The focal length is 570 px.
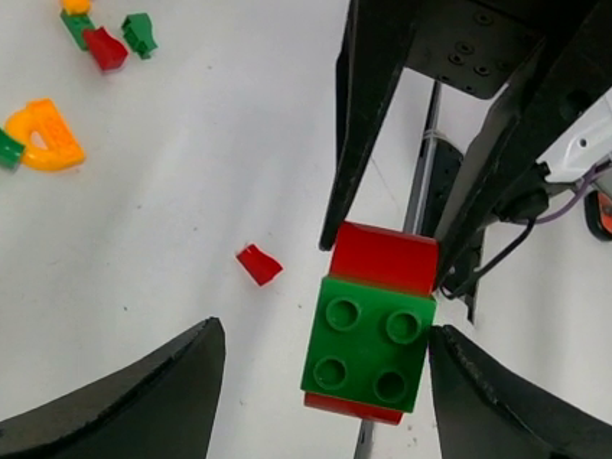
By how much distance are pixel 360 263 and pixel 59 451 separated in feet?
0.37

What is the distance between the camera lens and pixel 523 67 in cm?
17.8

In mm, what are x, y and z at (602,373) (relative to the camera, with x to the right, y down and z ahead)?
(408, 197, 736)

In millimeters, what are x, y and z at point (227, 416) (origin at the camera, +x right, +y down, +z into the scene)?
(-55, 132, 397)

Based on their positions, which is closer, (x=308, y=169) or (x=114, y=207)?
(x=114, y=207)

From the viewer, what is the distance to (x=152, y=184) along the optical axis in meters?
0.44

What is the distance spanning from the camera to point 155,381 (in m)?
0.10

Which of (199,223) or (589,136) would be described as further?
(589,136)

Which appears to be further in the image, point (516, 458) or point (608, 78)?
point (608, 78)

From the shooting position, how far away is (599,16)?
13.2 centimetres

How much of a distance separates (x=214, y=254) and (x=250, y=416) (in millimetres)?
126

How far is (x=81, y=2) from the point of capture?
17.51 inches

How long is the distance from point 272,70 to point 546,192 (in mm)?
292

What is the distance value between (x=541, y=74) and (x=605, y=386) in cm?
71.8

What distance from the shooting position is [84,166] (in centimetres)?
41.1

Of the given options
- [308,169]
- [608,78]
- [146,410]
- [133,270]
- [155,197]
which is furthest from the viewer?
[308,169]

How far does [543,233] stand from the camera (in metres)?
0.78

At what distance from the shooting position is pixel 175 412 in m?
0.11

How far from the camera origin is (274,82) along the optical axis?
56.3cm

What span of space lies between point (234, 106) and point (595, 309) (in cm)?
60.0

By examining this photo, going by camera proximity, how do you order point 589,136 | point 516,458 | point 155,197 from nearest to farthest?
point 516,458
point 155,197
point 589,136

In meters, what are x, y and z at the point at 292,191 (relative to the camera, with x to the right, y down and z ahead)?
(-0.012, -0.034, 0.521)

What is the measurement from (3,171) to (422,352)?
0.32 metres
